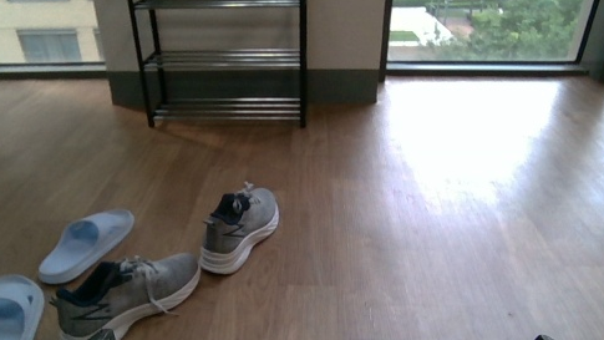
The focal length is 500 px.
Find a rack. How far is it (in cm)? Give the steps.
Location: (156, 62)
Edges: (132, 29), (305, 29)
Span in pixels = 305 - 132 = 173 px
Real span: about 55.9 cm
Distance = focal length * real span / span in pixels = 500 * 55.9 / 173 = 161.6 cm
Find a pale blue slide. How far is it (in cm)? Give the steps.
Location: (92, 236)
Edges: (40, 277), (123, 210)
Span in pixels = sqrt((123 - 40)^2 + (277 - 210)^2) = 107 px
Real span: about 21.3 cm
Distance = focal length * real span / span in pixels = 500 * 21.3 / 107 = 99.5 cm
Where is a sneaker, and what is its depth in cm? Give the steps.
Location: (245, 217)
Edges: (201, 264), (268, 191)
Span in pixels = sqrt((268 - 201)^2 + (264 - 191)^2) = 99 px
Real span: about 19.9 cm
Distance = focal length * real span / span in pixels = 500 * 19.9 / 99 = 100.5 cm
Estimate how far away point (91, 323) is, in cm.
74.9
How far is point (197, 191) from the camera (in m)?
1.22
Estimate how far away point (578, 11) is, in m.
1.93
